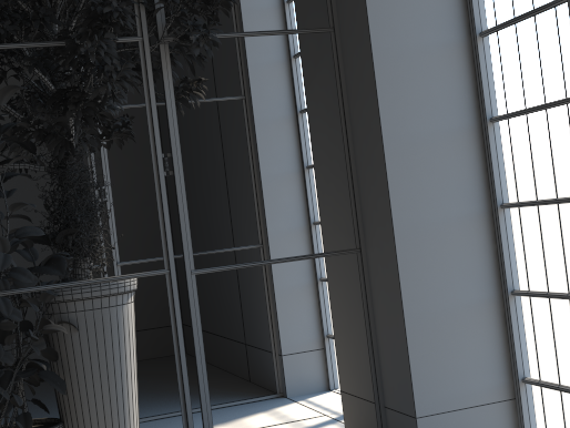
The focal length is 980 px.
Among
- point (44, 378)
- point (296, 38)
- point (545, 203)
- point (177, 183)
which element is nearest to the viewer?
point (545, 203)

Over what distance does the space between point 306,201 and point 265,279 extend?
66 centimetres

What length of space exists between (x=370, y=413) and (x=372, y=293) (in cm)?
67

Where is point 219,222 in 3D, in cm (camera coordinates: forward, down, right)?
(863, 7, -58)

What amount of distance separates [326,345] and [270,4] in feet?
8.48

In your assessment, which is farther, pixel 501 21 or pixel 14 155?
pixel 14 155

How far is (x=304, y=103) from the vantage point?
729cm

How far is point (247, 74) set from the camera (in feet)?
24.0

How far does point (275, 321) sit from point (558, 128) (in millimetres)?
3527

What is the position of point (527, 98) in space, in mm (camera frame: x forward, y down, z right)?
(4456, -528, 1103)

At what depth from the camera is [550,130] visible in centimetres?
431

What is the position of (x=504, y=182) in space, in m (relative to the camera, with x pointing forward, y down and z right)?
(4.73, -0.15, 1.06)

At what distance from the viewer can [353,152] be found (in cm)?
499

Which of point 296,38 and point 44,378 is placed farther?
point 296,38

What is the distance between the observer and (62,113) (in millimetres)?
5013

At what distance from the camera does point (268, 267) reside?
7.34 m

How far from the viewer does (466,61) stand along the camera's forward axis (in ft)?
15.7

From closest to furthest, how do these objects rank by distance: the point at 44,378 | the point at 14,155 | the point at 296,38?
the point at 44,378, the point at 14,155, the point at 296,38

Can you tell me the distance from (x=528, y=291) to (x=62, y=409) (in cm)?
256

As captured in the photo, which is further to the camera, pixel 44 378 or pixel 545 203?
pixel 44 378

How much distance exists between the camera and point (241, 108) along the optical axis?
24.8 feet

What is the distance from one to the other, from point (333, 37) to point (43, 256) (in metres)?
6.04

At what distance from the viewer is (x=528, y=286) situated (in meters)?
4.63
